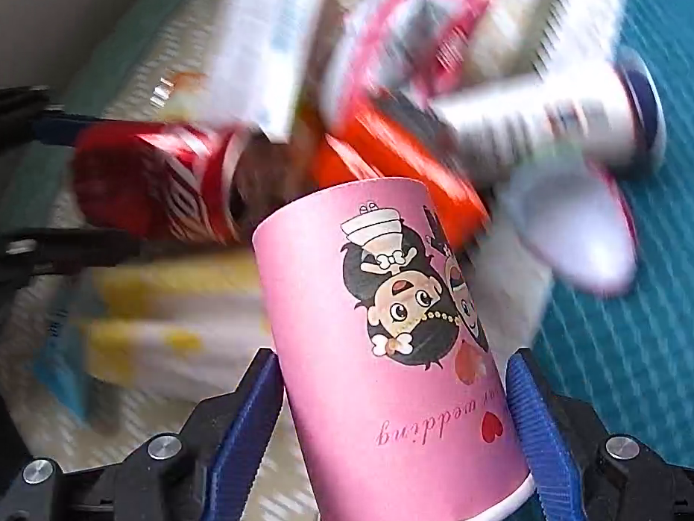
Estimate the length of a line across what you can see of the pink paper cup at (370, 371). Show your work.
True size ≈ 5.1 cm
Edges: (287, 393), (485, 342)
Size in pixels = sqrt((485 - 287)^2 + (393 - 342)^2) = 204 px
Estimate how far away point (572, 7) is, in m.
0.27
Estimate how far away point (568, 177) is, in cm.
19.6
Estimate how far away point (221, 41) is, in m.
0.24
